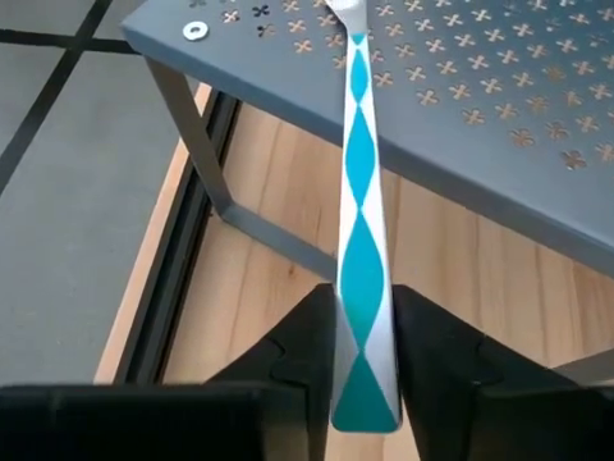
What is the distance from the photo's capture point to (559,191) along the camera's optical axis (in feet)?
0.373

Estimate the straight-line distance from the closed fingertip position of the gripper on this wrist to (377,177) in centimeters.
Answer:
3.5

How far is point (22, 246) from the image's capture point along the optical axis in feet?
3.971

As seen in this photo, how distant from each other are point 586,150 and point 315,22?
100mm

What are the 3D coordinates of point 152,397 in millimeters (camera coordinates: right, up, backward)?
(-13, -14, -35)

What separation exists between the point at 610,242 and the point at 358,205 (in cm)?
6.9

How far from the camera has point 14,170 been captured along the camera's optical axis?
1.328 m

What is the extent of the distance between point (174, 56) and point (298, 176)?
0.518 feet

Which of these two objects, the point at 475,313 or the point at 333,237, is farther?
the point at 333,237

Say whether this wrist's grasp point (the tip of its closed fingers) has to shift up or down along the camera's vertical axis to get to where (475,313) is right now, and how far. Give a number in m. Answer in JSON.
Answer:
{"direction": "down", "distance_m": 0.031}

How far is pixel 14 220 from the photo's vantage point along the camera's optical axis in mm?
1249

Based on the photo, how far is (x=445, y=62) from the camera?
13.8 cm

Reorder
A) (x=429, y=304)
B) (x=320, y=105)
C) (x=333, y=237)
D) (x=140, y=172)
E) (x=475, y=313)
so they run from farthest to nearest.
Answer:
(x=140, y=172) > (x=333, y=237) > (x=475, y=313) > (x=320, y=105) > (x=429, y=304)

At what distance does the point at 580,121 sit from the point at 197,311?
222mm

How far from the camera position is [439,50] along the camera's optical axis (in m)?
0.141

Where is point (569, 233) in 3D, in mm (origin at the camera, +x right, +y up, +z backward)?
(73, -1, -110)

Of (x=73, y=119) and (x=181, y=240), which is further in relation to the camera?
(x=73, y=119)

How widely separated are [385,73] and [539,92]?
5.0 centimetres

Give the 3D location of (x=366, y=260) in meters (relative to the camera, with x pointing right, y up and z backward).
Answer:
(0.015, -0.007, -0.101)

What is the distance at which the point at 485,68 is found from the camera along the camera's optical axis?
136mm

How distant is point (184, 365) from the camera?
246mm

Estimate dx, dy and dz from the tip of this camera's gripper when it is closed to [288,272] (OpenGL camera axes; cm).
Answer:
(-2.7, -0.7, -16.0)

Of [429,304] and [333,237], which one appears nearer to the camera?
[429,304]

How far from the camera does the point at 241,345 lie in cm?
25.0

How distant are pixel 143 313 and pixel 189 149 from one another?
9.9cm

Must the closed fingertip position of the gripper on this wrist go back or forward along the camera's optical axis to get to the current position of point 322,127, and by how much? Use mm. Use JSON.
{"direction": "forward", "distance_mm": 26}

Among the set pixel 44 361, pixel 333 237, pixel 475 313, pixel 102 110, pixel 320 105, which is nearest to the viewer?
pixel 320 105
